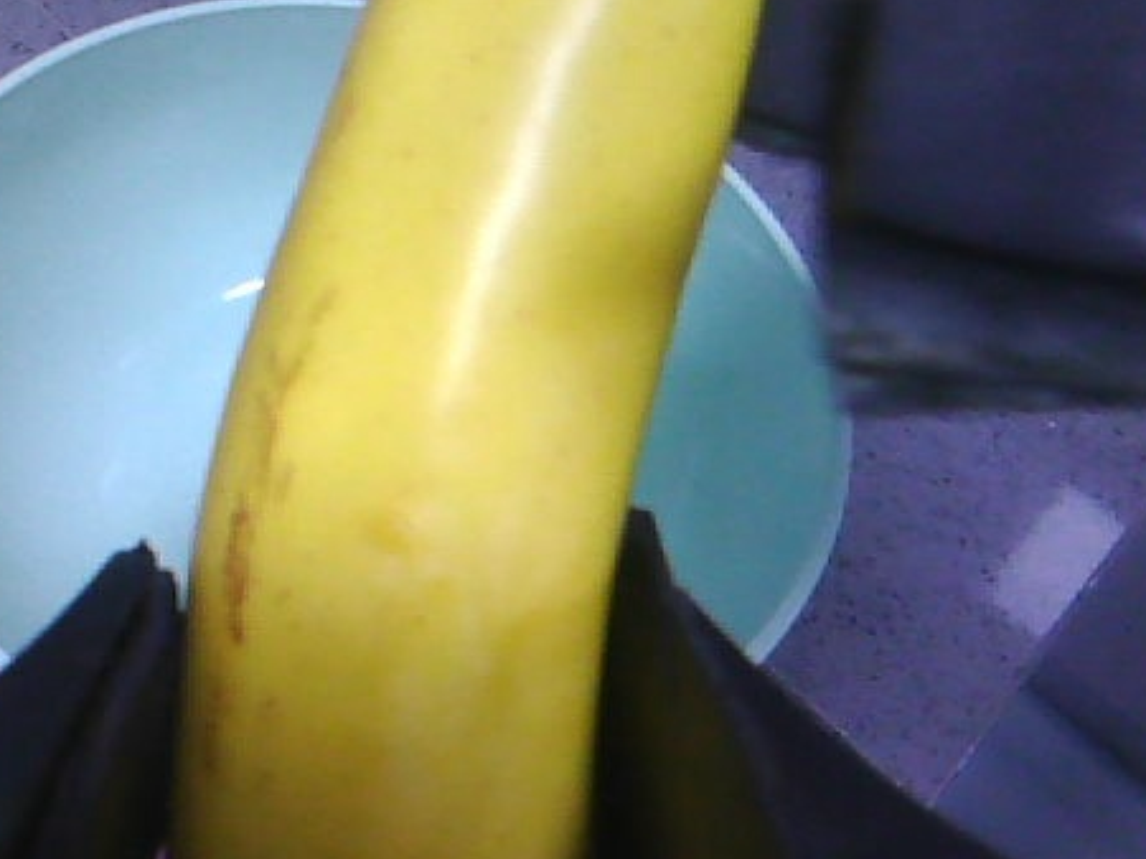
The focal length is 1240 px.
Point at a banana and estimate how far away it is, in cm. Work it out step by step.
Position in the image: (451, 362)
Edge pixels: (235, 384), (635, 458)
Apparent size = √((635 − 235)² + (458 − 384)²) = 407 px
Real size ≈ 3.5 cm
Distance from the camera = focal length × real size / apparent size = 1240 × 3.5 / 407 = 10.7 cm
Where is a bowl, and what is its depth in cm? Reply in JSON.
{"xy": [57, 278], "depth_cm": 30.0}
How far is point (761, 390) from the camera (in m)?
0.274
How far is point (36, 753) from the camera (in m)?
0.082
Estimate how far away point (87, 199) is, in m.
0.300
